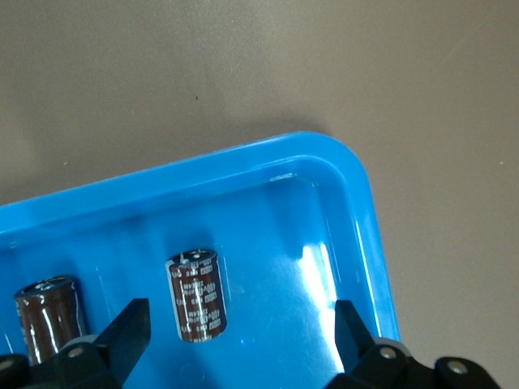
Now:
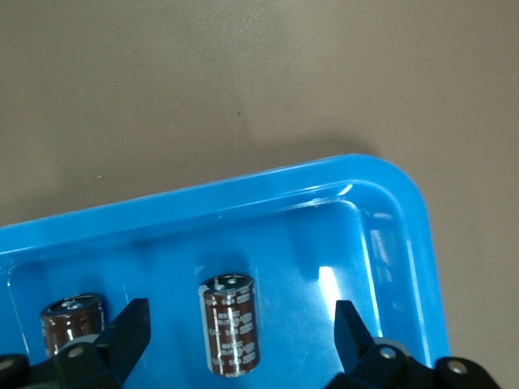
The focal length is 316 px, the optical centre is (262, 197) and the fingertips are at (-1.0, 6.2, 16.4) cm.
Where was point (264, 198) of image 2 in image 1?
[227, 175]
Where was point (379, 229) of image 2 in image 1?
[330, 204]
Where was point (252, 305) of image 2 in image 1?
[216, 276]
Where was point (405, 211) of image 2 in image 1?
[350, 185]
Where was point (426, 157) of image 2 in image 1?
[373, 135]
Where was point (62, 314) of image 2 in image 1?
[35, 294]
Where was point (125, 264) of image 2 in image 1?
[96, 246]
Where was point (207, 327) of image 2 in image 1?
[175, 298]
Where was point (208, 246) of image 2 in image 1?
[174, 225]
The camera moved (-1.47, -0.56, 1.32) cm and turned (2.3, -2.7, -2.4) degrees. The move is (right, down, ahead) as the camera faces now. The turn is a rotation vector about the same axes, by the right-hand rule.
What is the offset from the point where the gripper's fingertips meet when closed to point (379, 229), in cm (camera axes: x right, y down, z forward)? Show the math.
In image 1: (330, 204)
Lens distortion: small
Corrected for the turn = (330, 204) rotated by (-2.3, 2.7, 2.4) degrees = (345, 220)
Parallax in x = 345 − 379 = -34 px
Pixels from centre = 345 − 262 = 83 px
Depth = (focal length × move right − pixels from centre × move ahead) ÷ parallax = (316 × (-1.47) − 83 × 1.32) ÷ (-34) = (-464.52 − 109.56) ÷ (-34) = -574.08 ÷ (-34) = 16.9 cm
Right of the camera = (x − centre x) × depth ÷ focal length = (379 − 262) × 16.9 ÷ 316 = 6.3 cm
Down from the camera = (y − centre y) × depth ÷ focal length = (229 − 197) × 16.9 ÷ 316 = 1.7 cm
From the fingertips = (right, down, depth) − fingertips = (6.3, 1.7, 16.9) − (-1.0, 6.2, 16.4) = (7.3, -4.5, 0.5) cm
Would the fingertips close on that exact spot? no
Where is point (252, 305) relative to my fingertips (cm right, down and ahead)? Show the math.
In image 1: (216, 276)
Lens distortion: small
Corrected for the turn = (216, 276) rotated by (-2.3, 2.7, 2.4) degrees = (227, 287)
Parallax in x = 227 − 252 = -25 px
Pixels from centre = 227 − 262 = -35 px
Depth = (focal length × move right − pixels from centre × move ahead) ÷ parallax = (316 × (-1.47) − (-35) × 1.32) ÷ (-25) = (-464.52 − (-46.2)) ÷ (-25) = -418.32 ÷ (-25) = 16.7 cm
Right of the camera = (x − centre x) × depth ÷ focal length = (252 − 262) × 16.7 ÷ 316 = -0.5 cm
Down from the camera = (y − centre y) × depth ÷ focal length = (305 − 197) × 16.7 ÷ 316 = 5.7 cm
From the fingertips = (right, down, depth) − fingertips = (-0.5, 5.7, 16.7) − (-1.0, 6.2, 16.4) = (0.5, -0.5, 0.3) cm
Would the fingertips close on that exact spot? yes
